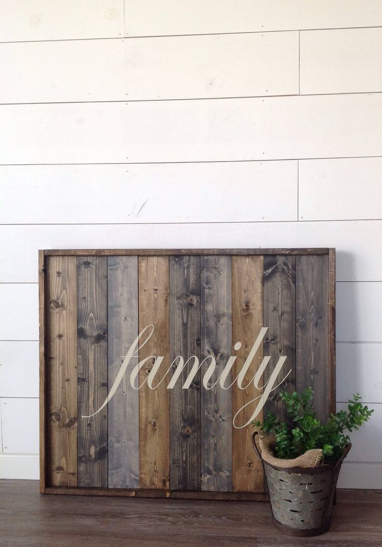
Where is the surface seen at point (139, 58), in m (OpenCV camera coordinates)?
(-0.18, -0.73, 1.53)

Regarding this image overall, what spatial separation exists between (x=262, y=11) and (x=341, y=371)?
1.23m

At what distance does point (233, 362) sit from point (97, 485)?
24.6 inches

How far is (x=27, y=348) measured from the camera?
5.26 feet

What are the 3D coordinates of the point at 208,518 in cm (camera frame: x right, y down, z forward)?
(5, 74, 135)

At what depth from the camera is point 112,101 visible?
1.54 metres

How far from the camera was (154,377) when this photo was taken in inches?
59.0

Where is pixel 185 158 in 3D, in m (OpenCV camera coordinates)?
(-0.02, -0.39, 1.53)

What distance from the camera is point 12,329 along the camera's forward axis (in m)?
1.60

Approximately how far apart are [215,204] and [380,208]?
0.55m

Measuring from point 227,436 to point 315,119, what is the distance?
3.56ft

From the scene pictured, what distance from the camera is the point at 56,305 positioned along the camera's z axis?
1.53 meters

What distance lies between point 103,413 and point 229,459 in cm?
45

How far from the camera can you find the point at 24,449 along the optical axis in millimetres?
1614

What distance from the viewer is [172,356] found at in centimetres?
149

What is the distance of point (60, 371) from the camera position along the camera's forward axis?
1.54 metres

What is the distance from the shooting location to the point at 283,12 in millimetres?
1483

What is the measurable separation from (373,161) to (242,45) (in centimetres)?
58
